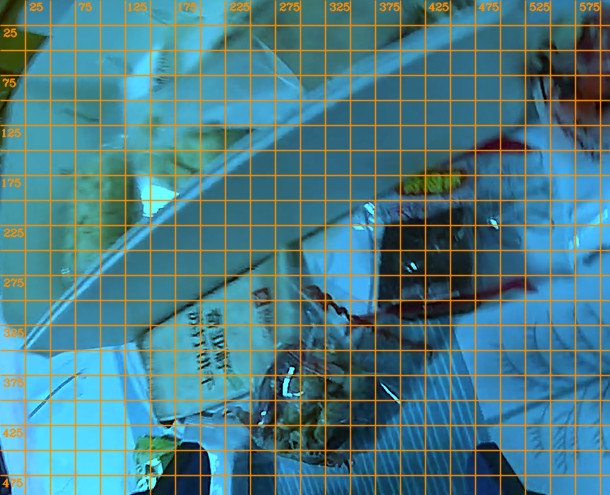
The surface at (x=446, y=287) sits 14.9 centimetres from the camera.
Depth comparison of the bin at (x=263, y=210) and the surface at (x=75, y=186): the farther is the surface at (x=75, y=186).
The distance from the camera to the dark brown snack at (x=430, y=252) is 16.2 centimetres.
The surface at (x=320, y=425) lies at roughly 16.3 centimetres from the camera.
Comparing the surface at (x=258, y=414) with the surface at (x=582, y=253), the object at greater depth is the surface at (x=258, y=414).
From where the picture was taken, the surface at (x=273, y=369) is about 17.3 centimetres away.
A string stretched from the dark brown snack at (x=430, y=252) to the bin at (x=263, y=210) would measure 6.6 centimetres.
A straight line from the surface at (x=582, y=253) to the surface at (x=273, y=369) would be 12.9 centimetres long.
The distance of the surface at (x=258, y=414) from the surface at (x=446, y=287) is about 9.1 centimetres.
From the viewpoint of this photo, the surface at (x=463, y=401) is 16.2 centimetres away.
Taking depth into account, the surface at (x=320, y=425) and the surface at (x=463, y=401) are 5.9 centimetres apart.
